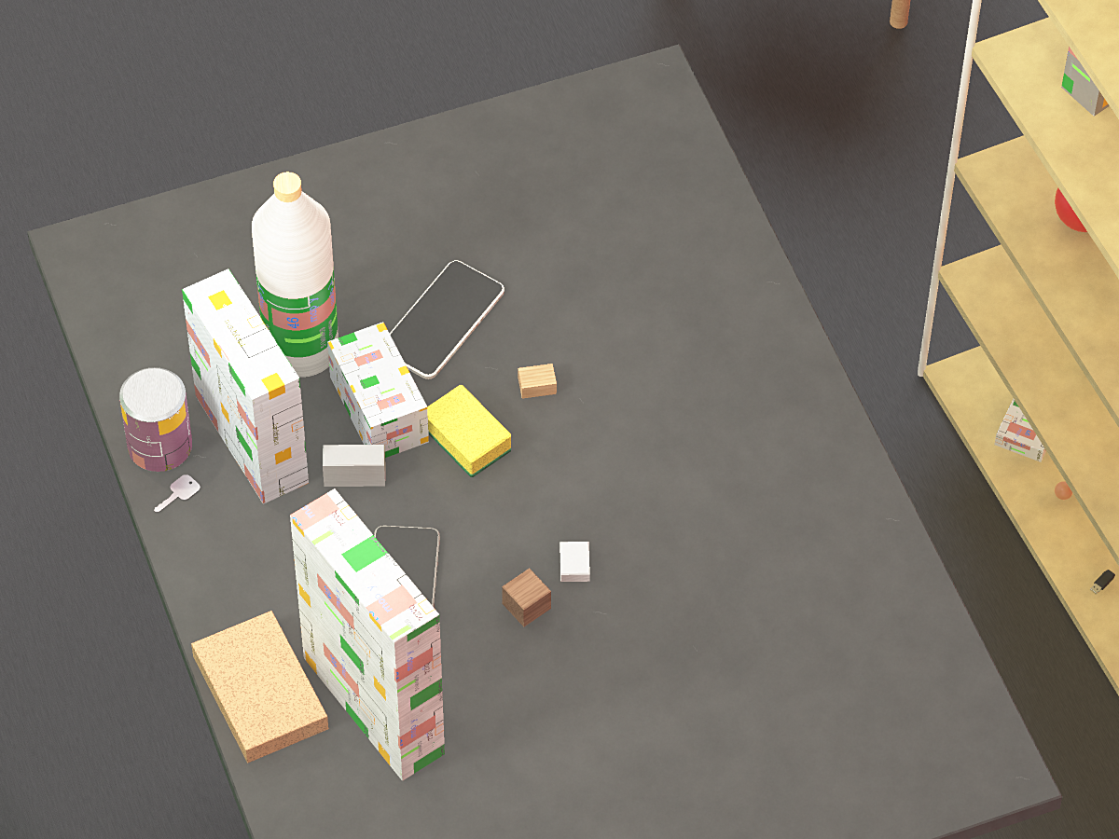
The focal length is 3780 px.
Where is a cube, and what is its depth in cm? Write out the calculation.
Position in the image: (526, 597)
Edge pixels: (514, 579), (538, 615)
Size in pixels = √((538 - 514)² + (615 - 579)²) = 43 px
Physical size ≈ 4.9 cm
Distance from the camera = focal length × physical size / size in pixels = 3780 × 4.9 / 43 = 430.7 cm
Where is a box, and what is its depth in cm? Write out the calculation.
Position in the image: (378, 390)
Edge pixels: (349, 333), (407, 448)
Size in pixels = √((407 - 349)² + (448 - 333)²) = 129 px
Physical size ≈ 14.8 cm
Distance from the camera = focal length × physical size / size in pixels = 3780 × 14.8 / 129 = 433.7 cm
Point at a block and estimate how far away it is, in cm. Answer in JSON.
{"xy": [574, 561], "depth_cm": 422.5}
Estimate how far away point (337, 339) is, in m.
4.33
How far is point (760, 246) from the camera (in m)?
4.50
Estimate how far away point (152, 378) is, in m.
4.25
